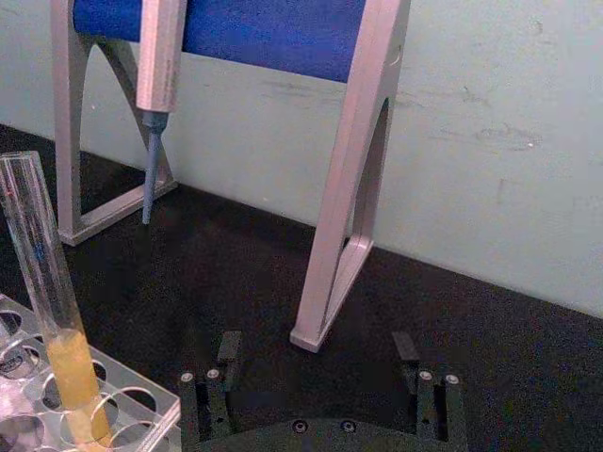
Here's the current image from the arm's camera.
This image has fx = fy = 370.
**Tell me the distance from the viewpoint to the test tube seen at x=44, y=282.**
Maybe 15 cm.

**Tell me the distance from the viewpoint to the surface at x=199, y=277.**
Maybe 37 cm.

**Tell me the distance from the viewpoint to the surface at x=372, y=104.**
Maybe 24 cm.

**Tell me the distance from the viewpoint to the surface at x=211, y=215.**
Maybe 47 cm.

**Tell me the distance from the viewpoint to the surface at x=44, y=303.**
Maybe 16 cm.

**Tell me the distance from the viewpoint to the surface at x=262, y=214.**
Maybe 48 cm.

